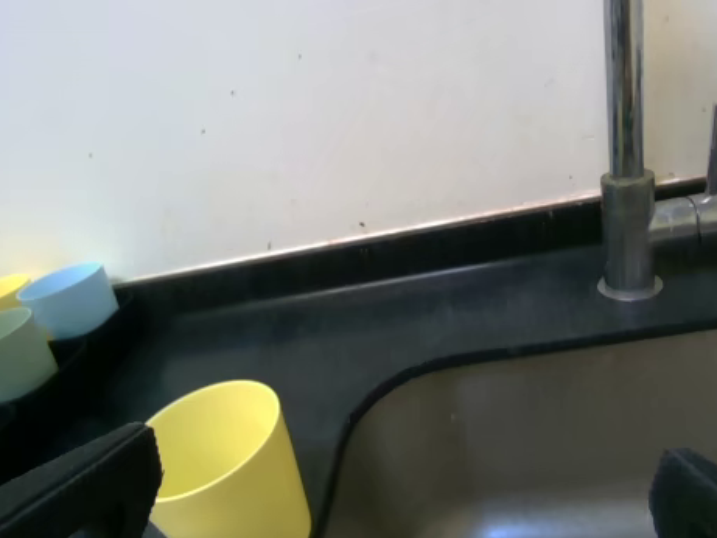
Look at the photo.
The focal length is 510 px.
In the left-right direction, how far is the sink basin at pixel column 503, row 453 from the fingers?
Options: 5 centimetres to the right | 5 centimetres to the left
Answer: 5 centimetres to the right
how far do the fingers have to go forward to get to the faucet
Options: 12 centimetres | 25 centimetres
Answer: 25 centimetres
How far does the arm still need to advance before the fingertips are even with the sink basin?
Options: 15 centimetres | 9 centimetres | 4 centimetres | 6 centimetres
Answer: 15 centimetres
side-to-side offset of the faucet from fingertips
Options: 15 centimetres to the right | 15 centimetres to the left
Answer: 15 centimetres to the right
